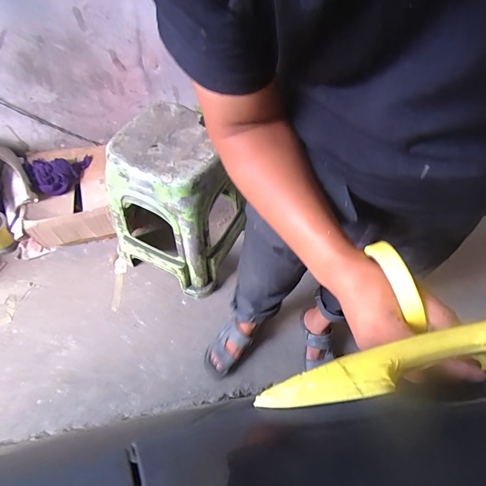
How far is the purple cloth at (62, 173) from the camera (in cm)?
119.0
